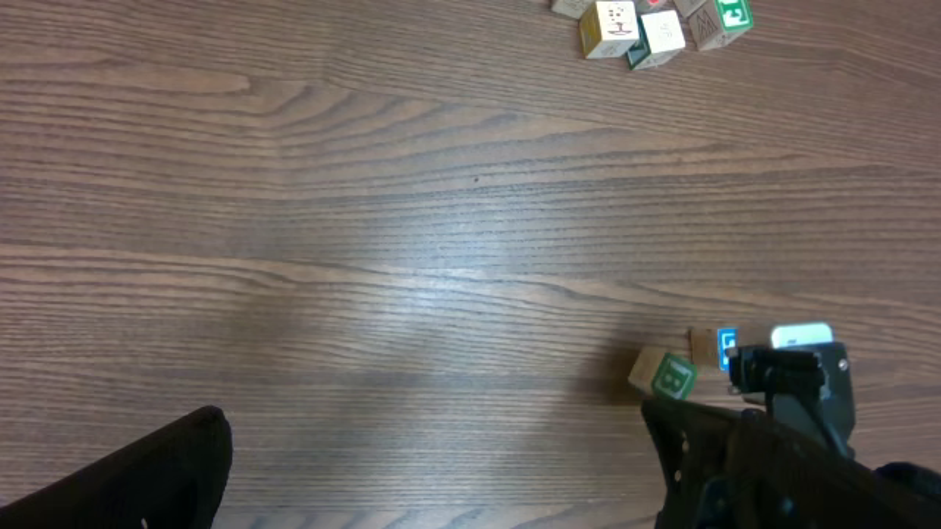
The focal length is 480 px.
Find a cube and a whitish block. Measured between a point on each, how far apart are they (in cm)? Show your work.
Cube: at (609, 30), depth: about 34.2 cm
Whitish block: at (721, 22), depth: about 36.3 cm
Gap in the image plane: about 9.4 cm
Depth gap = 36.3 - 34.2 = 2.1 cm
Distance = sqrt(gap in the image plane^2 + depth gap^2) = sqrt(9.4^2 + 2.1^2) = 9.6 cm
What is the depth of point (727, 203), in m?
0.388
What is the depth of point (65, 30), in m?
0.295
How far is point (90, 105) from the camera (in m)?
0.295
